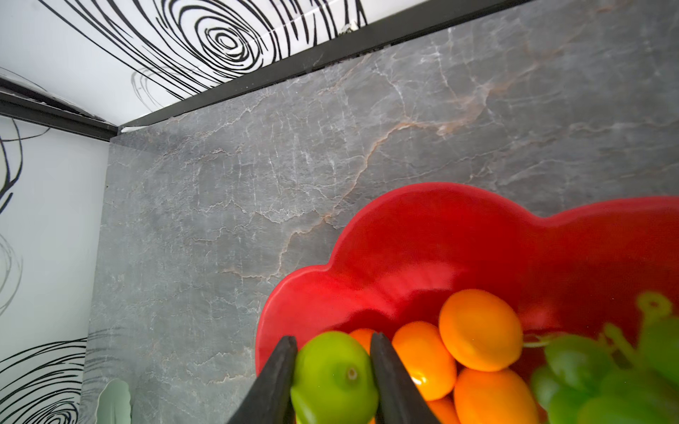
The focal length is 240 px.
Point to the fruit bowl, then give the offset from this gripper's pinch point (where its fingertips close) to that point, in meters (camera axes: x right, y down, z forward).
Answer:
[423, 239], offset (0.045, -0.038, 0.020)

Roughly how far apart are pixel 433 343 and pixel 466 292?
28mm

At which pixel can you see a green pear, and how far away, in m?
(332, 375), 0.077 m

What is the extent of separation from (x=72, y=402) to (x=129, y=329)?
1.077ft

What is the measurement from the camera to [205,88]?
32.8 cm

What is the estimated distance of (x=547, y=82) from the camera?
122 mm

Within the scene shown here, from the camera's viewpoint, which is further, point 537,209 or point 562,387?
point 537,209

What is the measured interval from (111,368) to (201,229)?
0.313m

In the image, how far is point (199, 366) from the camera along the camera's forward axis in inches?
10.09

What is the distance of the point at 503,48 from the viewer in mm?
133

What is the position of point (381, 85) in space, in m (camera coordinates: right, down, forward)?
(0.035, -0.084, 0.170)

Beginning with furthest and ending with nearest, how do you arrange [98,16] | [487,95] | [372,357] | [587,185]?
1. [98,16]
2. [487,95]
3. [587,185]
4. [372,357]

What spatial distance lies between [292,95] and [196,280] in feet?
0.714

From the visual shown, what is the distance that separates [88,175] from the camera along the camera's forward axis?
487mm

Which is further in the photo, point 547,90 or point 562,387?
point 547,90

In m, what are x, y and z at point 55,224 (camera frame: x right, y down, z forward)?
(-0.527, 0.024, 0.453)

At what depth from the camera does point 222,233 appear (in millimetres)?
253

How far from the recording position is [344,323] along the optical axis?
142 millimetres

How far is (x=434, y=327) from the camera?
12.1 cm
